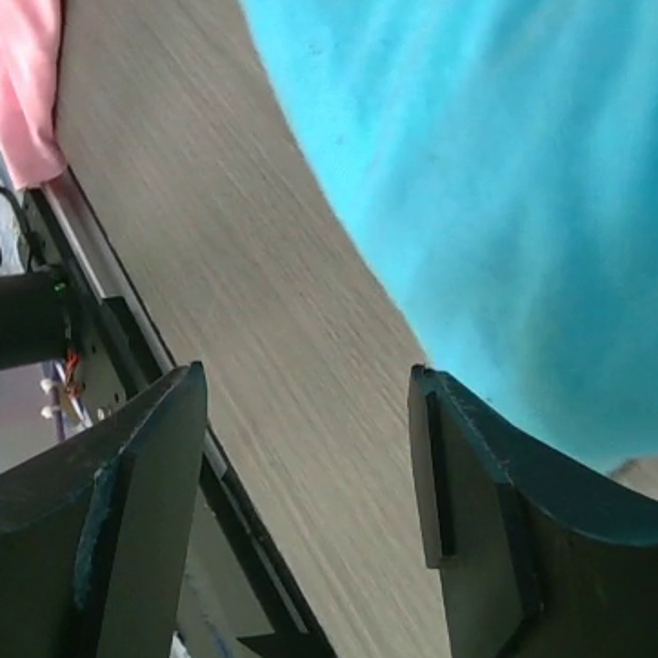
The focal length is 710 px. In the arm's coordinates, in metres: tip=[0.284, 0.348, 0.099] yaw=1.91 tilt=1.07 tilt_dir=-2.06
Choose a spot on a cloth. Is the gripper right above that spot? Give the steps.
Cloth: pixel (591, 95)
Spot straight below the gripper: (453, 348)
Gap right in the image ≈ 0.039 m
Gap up in the image ≈ 0.057 m
Image right, in the arm's axes = (cos(yaw), sin(yaw)) = (cos(1.91), sin(1.91)) = (-0.333, 0.943)
Image up, in the arm's axes = (-sin(yaw), cos(yaw)) = (-0.943, -0.333)
Move = gap right × image right + gap up × image up = 0.039 × (-0.333, 0.943) + 0.057 × (-0.943, -0.333) = (-0.067, 0.018) m
New position = tip + move = (0.284, 0.348) + (-0.067, 0.018) = (0.217, 0.366) m
Length of the move = √((-0.067)² + 0.018²) = 0.069 m
Lined up (within 0.02 m)? 0.069 ≥ 0.02, so no
